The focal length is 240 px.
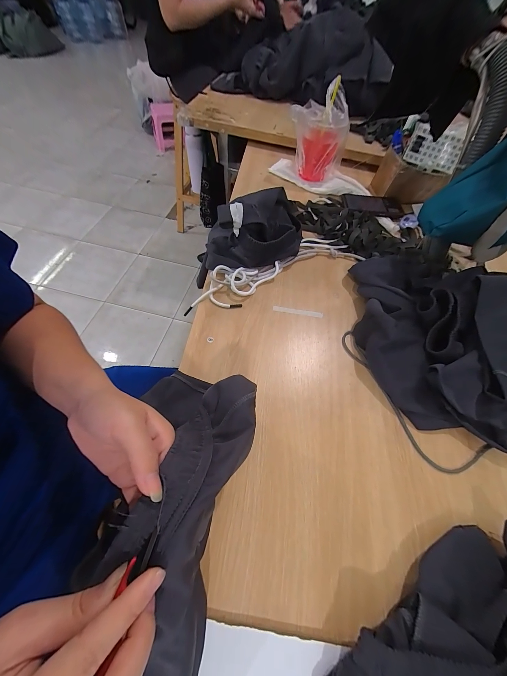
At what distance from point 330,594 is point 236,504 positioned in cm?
13.7

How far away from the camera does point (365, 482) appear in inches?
13.37

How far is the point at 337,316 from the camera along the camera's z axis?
480 millimetres

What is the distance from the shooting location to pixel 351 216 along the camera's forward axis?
57.2cm

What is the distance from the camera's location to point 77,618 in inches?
5.72

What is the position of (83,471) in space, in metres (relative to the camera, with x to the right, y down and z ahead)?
(-0.220, 0.173, 0.317)

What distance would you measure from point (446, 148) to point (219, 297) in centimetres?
65.9

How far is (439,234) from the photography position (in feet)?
1.373

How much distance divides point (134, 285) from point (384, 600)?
1548 mm

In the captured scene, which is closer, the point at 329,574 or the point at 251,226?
the point at 329,574

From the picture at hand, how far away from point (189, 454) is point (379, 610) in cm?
28.7

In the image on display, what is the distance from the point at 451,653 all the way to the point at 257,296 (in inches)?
19.24

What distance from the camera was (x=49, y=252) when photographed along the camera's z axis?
151.6 centimetres

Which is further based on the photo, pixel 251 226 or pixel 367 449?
pixel 251 226

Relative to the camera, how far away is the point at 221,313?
0.466m

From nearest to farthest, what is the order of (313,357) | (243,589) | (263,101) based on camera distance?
(243,589), (313,357), (263,101)

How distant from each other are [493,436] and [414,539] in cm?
19.1

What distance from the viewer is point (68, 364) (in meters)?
0.252

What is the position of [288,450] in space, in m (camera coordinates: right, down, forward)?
(0.051, 0.161, 0.350)

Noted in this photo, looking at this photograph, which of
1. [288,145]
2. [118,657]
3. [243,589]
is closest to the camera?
[118,657]

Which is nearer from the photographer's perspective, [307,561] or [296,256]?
[307,561]

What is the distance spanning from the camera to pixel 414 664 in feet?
0.711

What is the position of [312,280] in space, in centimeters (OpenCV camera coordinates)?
(12.7, -12.3, 52.1)
